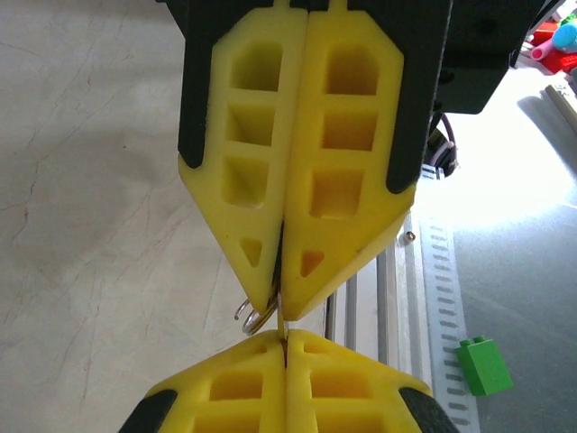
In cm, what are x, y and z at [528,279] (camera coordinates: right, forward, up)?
(26.3, 37.5, -6.6)

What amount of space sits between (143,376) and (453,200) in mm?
350

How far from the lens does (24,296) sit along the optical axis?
23.0 cm

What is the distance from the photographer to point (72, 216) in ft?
0.86

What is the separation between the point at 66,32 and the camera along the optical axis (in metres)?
0.34

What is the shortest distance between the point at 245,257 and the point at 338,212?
0.073 ft

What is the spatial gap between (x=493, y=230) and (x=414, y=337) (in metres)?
0.18

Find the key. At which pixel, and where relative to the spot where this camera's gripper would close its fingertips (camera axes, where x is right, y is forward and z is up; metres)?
[281,321], offset (-0.001, -0.013, 0.012)

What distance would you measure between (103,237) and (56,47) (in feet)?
0.66

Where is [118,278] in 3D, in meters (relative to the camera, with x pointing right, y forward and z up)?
(-0.118, 0.253, -0.043)

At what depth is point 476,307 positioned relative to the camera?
0.34m

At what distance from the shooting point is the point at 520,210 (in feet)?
1.38

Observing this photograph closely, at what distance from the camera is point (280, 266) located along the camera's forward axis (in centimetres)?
7.6

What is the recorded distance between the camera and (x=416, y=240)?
352 mm

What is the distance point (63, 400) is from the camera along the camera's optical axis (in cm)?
21.2

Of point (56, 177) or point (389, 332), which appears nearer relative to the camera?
point (56, 177)

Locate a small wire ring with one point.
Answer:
(251, 326)

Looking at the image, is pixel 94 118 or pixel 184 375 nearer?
pixel 184 375
